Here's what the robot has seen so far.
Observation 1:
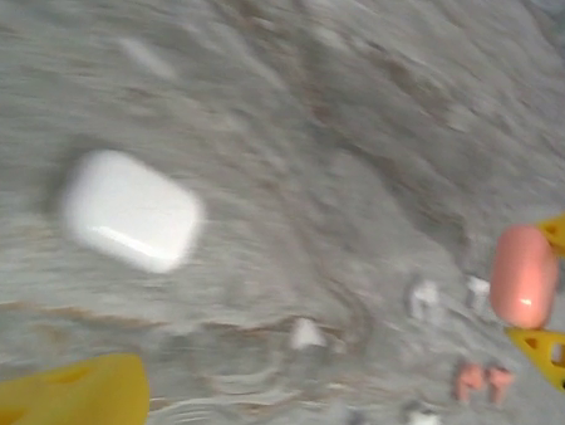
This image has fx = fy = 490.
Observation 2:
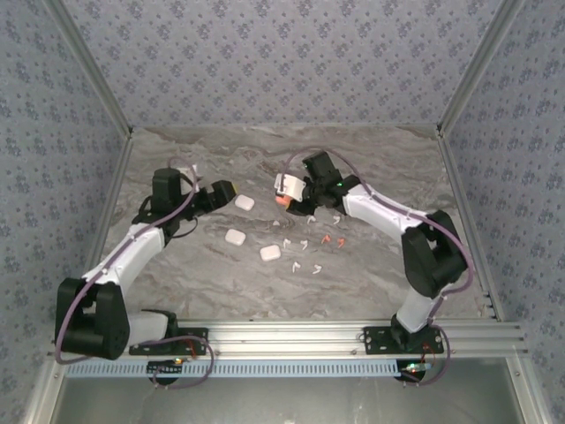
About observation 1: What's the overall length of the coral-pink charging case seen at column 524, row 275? about 4.6cm
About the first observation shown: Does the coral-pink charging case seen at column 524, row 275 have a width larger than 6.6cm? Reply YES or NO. NO
